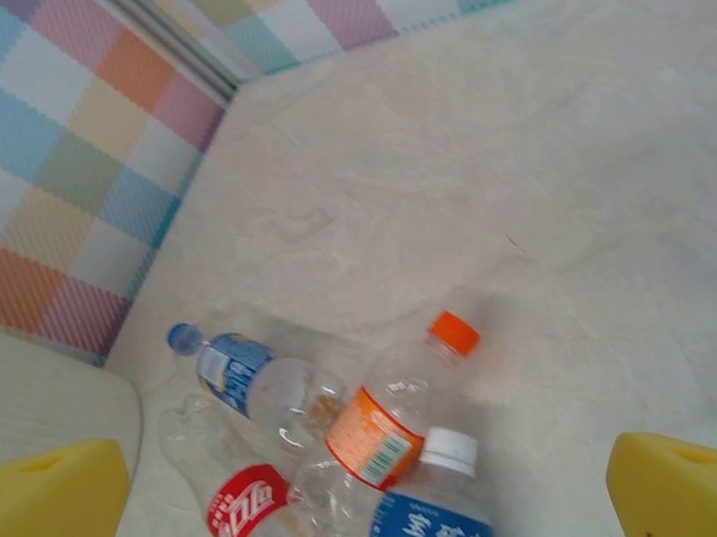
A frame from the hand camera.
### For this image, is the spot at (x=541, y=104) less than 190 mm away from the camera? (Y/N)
N

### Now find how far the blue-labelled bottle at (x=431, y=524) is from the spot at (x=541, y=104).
316 mm

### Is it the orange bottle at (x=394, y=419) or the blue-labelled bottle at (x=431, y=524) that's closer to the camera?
the blue-labelled bottle

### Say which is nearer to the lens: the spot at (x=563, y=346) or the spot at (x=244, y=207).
the spot at (x=563, y=346)

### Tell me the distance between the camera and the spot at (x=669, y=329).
263 mm

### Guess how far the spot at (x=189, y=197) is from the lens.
695 mm

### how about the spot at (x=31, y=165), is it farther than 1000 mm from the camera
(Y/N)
N

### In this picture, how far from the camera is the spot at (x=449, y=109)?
447 mm

